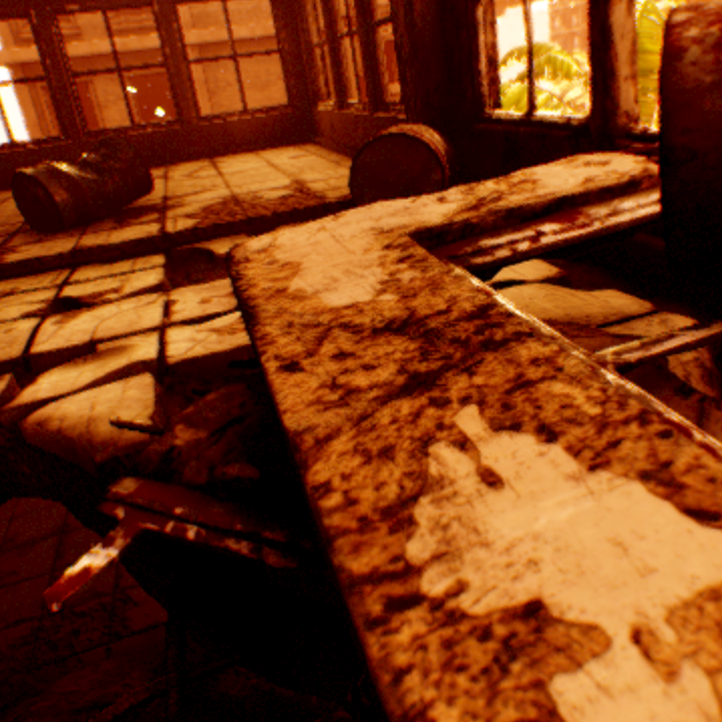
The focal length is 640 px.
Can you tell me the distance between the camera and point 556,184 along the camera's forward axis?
183 centimetres

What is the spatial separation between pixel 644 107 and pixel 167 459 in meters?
10.7

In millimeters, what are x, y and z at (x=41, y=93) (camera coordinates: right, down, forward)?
(-9476, -8069, 19308)

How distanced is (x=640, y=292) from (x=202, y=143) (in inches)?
291

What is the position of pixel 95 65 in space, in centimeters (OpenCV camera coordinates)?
(-801, -906, 1943)

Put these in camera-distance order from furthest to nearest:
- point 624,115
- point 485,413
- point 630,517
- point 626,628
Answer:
point 624,115 → point 485,413 → point 630,517 → point 626,628

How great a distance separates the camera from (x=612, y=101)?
2666 mm

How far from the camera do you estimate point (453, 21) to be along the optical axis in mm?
3859

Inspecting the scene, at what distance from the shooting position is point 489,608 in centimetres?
65

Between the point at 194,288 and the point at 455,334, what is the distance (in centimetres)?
242

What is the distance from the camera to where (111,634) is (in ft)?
17.8

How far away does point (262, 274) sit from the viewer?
1568 millimetres

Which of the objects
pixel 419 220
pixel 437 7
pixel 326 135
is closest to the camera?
pixel 419 220

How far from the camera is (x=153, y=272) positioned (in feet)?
12.2

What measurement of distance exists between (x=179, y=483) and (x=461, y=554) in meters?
0.81

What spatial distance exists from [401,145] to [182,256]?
5.61 ft

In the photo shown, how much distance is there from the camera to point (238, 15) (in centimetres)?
1982

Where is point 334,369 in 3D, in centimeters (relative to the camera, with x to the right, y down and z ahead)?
(-4, 1, 111)

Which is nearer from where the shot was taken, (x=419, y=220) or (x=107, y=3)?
(x=419, y=220)

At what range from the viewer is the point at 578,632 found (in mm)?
602

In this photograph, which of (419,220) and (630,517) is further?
(419,220)

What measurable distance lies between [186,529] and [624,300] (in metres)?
1.68
